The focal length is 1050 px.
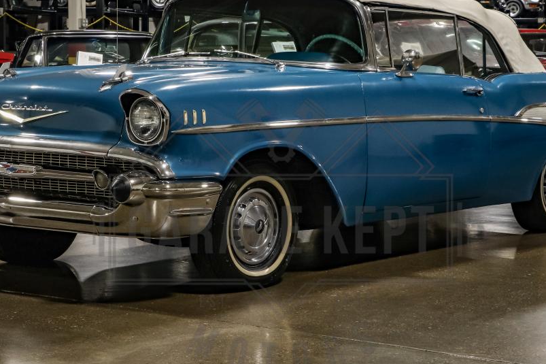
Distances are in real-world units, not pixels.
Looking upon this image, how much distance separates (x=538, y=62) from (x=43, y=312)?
3937 mm

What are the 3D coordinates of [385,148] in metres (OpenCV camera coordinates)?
(0.61, -0.18, 5.68)

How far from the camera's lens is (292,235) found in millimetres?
5437

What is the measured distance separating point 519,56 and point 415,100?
141 cm

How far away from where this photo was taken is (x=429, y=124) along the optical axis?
233 inches

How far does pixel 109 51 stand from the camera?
9.51 m

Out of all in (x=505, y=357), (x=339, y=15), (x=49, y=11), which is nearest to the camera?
(x=505, y=357)

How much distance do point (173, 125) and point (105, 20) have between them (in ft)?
44.4

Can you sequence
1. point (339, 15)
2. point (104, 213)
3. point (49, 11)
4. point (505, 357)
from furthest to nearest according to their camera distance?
point (49, 11)
point (339, 15)
point (104, 213)
point (505, 357)

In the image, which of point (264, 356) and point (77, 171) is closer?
point (264, 356)

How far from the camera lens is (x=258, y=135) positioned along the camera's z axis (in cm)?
510

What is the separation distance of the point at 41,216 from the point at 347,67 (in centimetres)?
185

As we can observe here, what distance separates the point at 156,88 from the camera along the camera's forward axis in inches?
190

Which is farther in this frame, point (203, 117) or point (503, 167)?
point (503, 167)

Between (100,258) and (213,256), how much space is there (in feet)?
4.35

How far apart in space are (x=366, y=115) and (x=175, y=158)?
4.06ft

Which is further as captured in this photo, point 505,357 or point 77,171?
point 77,171

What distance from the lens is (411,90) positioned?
19.2 ft

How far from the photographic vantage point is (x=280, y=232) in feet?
17.7

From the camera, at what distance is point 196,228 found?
16.0 ft

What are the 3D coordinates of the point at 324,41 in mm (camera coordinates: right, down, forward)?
(290, -791, 5869)

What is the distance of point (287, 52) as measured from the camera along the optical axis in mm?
5885

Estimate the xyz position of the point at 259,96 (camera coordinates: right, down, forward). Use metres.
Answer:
(-0.07, -0.42, 5.12)
